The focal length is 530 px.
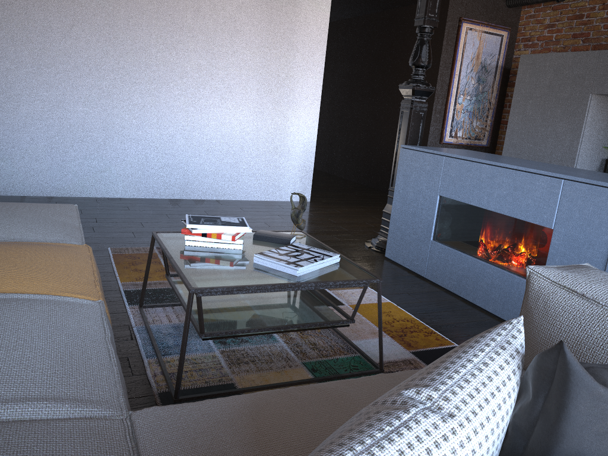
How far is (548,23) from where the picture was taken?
615 centimetres

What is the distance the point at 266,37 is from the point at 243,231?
356cm

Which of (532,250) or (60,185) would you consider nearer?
(532,250)

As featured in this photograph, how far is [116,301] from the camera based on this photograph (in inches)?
103

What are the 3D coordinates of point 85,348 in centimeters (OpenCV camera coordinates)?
(-56, 30, 134)

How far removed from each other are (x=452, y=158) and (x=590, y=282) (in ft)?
6.31

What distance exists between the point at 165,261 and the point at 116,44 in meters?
3.13

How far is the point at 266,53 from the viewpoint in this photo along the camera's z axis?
209 inches

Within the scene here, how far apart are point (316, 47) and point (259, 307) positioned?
13.1 ft

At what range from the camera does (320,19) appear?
545 centimetres

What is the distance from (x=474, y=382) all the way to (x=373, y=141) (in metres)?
7.04

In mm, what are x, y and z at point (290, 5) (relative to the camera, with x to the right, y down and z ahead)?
(-140, -2272, 5285)

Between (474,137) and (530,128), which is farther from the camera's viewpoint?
(474,137)

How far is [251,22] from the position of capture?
517cm

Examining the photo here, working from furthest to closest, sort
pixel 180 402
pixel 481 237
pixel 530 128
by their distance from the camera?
pixel 530 128 > pixel 481 237 > pixel 180 402

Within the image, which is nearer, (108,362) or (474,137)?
(108,362)

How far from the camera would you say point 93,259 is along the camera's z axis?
210 cm

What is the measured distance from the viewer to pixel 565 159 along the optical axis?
515cm

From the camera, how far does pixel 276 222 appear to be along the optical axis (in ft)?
15.4

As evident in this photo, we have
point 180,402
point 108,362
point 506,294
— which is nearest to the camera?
point 108,362

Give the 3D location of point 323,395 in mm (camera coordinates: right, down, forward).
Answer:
(45, 383, 1229)

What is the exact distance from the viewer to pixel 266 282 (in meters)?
1.88

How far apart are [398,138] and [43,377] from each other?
3.34m
